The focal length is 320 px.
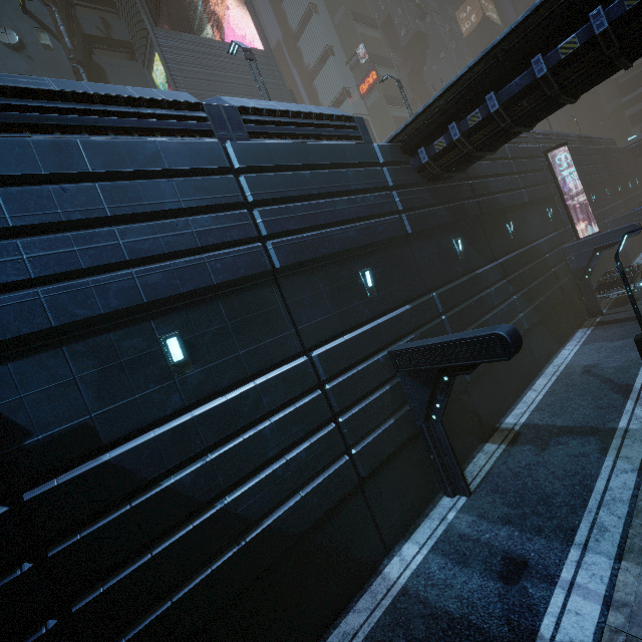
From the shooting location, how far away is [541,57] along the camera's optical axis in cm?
889

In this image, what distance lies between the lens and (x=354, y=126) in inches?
481

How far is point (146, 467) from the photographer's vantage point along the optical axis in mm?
5930

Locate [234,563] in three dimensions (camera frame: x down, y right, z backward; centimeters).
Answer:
(483, -173, -641)

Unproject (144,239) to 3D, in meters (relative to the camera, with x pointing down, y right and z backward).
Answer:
(-1.71, -3.69, -6.73)

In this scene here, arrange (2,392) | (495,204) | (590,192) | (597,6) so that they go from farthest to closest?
1. (590,192)
2. (495,204)
3. (597,6)
4. (2,392)

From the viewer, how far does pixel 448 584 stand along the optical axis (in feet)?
24.0

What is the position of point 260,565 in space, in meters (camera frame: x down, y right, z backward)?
(5.07, -1.26, -6.67)

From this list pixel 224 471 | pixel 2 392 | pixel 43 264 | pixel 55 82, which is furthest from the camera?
pixel 55 82

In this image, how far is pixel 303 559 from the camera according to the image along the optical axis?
741cm

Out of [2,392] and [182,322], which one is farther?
[182,322]

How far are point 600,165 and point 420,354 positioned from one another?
3723cm

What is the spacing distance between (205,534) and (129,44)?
30.5m

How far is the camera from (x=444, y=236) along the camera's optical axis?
13594 millimetres

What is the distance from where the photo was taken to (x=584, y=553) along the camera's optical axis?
681 cm

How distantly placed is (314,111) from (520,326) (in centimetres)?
1291

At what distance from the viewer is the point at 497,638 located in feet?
19.5

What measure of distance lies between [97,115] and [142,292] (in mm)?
4484

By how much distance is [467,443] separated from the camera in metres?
11.6

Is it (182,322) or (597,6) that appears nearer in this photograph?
(182,322)

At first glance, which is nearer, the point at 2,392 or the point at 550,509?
the point at 2,392

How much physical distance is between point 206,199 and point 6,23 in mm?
21169

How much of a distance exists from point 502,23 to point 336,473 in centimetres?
10372
